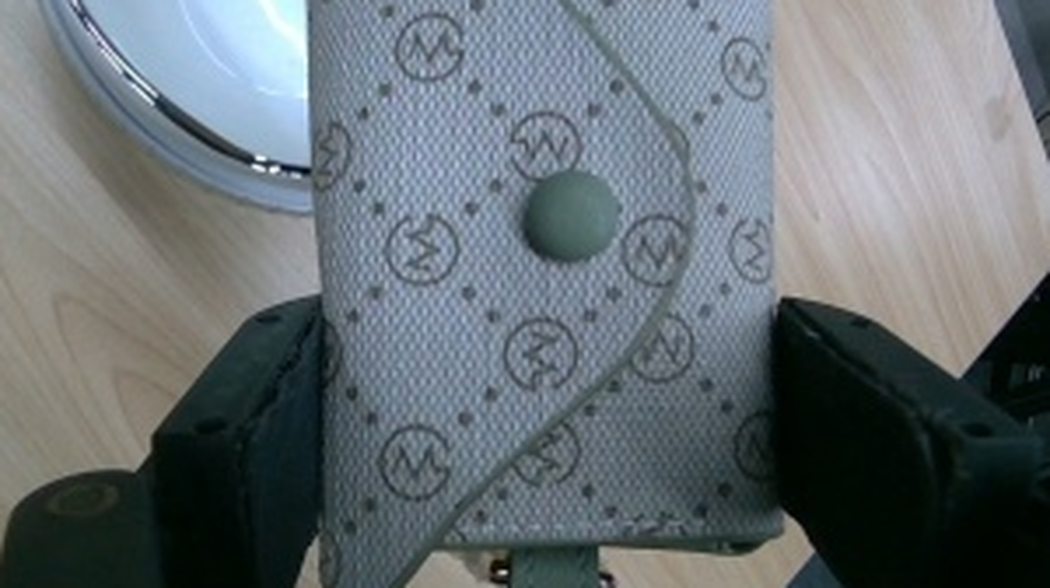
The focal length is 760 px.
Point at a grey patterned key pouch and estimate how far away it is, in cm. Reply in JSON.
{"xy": [540, 12], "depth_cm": 8.1}
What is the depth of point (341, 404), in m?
0.081
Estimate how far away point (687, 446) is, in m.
0.081
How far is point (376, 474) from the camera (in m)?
0.080
